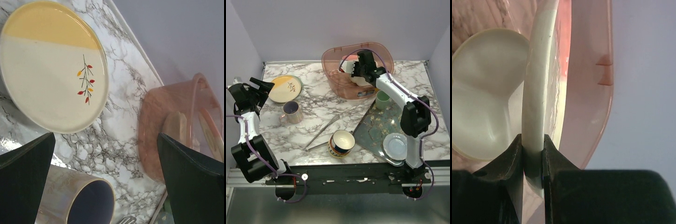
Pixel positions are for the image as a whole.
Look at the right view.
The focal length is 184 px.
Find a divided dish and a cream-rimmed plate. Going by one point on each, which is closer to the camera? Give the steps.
Divided dish: at (479, 112), depth ≈ 26.2 cm
Cream-rimmed plate: at (535, 70), depth ≈ 10.2 cm
Depths: 10.2 < 26.2
Closer to the camera: cream-rimmed plate
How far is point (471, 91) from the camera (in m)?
0.243
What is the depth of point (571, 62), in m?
0.340
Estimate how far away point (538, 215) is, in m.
0.601
